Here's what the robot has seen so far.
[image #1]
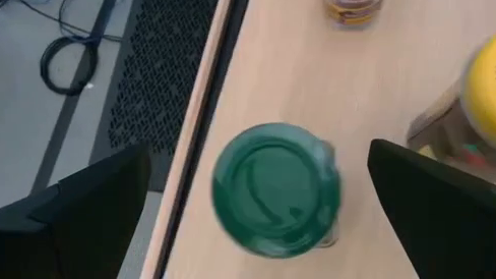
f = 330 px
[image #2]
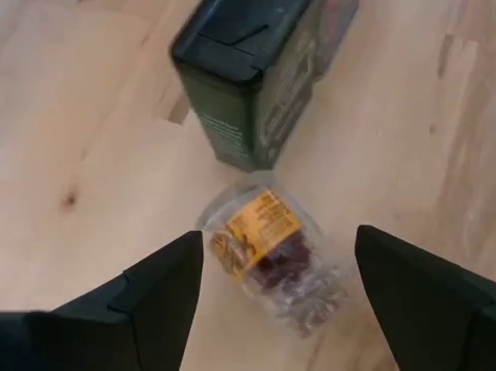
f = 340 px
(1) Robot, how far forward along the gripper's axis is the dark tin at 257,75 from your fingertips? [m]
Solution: 0.006 meters
